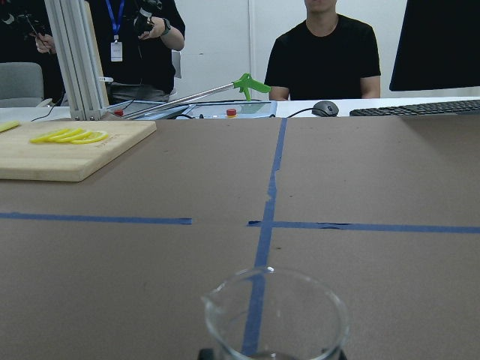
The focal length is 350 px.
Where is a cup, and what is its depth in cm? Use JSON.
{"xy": [268, 313], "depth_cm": 19.0}
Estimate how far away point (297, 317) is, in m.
0.18
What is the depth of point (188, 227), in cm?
32.0
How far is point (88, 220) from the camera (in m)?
0.34
